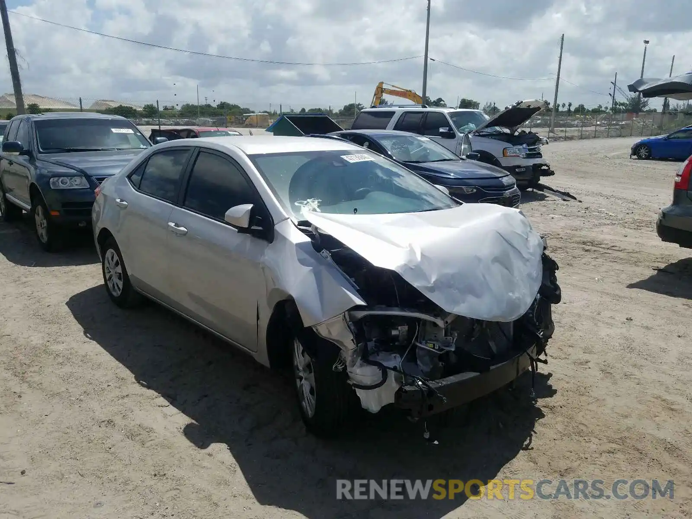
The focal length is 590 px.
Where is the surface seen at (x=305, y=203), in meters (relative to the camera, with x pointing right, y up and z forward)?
(-0.28, 0.38, 4.10)

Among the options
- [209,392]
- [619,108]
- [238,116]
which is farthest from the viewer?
[619,108]

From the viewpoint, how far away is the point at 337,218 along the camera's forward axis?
375cm

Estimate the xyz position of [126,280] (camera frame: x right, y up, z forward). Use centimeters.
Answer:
(-210, -20, 566)

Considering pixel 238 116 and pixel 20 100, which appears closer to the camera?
pixel 20 100

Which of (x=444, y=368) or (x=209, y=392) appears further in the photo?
(x=209, y=392)

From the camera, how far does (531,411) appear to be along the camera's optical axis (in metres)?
3.96

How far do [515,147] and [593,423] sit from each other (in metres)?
10.5

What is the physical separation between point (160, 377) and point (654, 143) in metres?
23.8

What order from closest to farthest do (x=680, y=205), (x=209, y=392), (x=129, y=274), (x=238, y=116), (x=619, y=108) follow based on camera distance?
1. (x=209, y=392)
2. (x=129, y=274)
3. (x=680, y=205)
4. (x=238, y=116)
5. (x=619, y=108)

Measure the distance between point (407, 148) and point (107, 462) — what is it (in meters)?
8.06

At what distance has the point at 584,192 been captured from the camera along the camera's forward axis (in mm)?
14086

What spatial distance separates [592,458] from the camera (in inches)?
136

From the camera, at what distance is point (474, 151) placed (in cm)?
1370

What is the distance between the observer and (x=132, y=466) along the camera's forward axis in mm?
3441

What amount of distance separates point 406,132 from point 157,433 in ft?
27.5

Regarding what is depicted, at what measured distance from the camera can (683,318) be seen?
5.59 meters

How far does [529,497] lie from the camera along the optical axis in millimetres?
3150

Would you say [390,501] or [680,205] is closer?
[390,501]

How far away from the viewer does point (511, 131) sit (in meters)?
14.0

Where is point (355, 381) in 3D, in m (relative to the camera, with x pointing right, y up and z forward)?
(0.05, -0.65, 3.13)

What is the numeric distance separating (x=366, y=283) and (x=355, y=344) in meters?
0.41

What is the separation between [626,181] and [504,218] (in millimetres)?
14144
